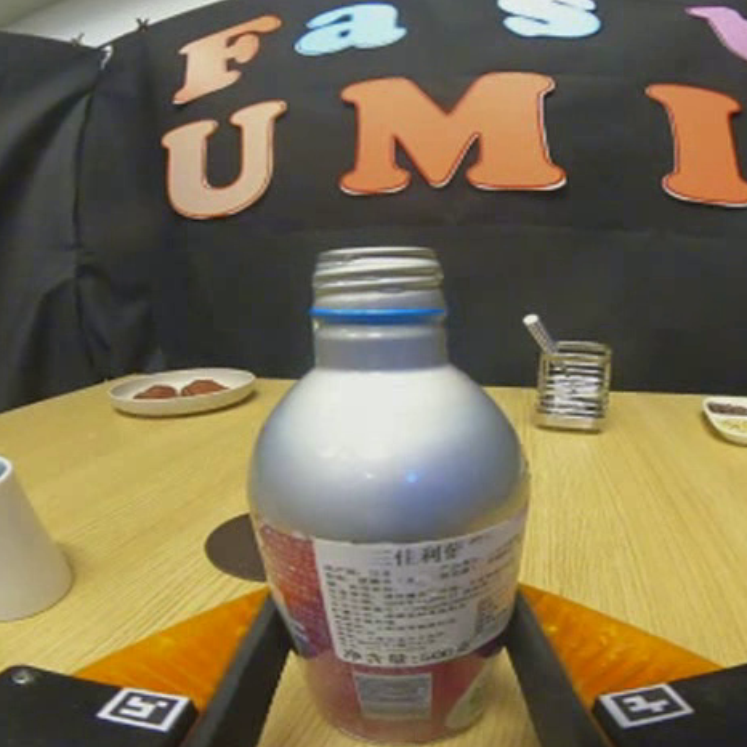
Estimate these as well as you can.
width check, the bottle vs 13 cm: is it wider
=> no
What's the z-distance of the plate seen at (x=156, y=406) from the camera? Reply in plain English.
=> The plate seen at (x=156, y=406) has a depth from the camera of 63.2 cm.
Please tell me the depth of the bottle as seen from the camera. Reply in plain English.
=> The camera is separated from the bottle by 9.9 cm.
